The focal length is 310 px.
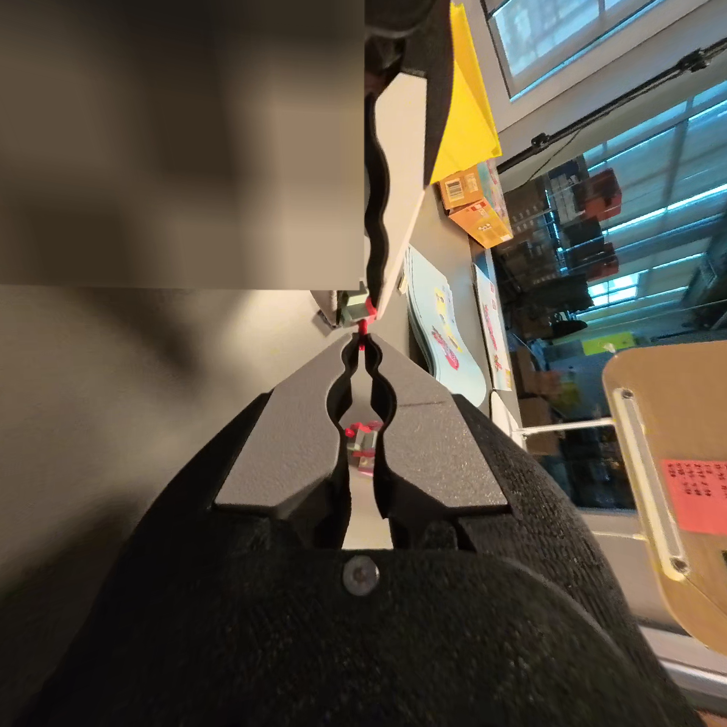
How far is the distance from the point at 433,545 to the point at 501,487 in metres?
0.02

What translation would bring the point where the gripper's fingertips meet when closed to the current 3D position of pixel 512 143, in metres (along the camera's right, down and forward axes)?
(1.459, -2.136, 2.825)

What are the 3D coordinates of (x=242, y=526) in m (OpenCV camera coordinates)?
(-0.024, 0.033, 0.061)

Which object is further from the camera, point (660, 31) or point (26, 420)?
point (660, 31)

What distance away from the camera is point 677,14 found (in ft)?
7.55

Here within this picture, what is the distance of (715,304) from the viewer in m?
4.33

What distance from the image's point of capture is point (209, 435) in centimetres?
13.6

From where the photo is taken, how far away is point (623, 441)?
39.4cm

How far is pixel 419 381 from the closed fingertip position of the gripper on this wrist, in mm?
58

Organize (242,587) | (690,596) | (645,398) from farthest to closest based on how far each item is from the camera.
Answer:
(645,398)
(690,596)
(242,587)

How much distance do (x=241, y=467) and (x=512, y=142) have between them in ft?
12.87

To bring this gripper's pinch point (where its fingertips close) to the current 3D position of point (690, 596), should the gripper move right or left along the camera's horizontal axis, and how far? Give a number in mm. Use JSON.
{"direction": "right", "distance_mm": 342}

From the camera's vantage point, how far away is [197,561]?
5.6 centimetres

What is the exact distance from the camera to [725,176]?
3751mm

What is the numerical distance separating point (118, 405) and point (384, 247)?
4.96 inches

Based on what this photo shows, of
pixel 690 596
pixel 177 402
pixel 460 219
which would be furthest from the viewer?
pixel 460 219

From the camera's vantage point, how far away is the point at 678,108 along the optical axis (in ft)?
9.87

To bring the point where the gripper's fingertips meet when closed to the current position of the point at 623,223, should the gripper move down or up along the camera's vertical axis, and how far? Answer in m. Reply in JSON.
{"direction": "up", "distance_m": 2.012}

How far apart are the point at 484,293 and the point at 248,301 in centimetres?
52.1

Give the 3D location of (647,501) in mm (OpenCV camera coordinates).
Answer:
(330, 160, 355)

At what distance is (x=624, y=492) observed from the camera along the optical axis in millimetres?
3291

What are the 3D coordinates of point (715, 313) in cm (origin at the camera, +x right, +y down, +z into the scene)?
(505.9, -72.2, 438.9)

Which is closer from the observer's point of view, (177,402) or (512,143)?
(177,402)

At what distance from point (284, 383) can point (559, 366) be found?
18.499 ft

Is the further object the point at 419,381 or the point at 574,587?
the point at 419,381

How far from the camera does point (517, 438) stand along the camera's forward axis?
0.53 metres

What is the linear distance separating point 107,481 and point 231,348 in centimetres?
7.2
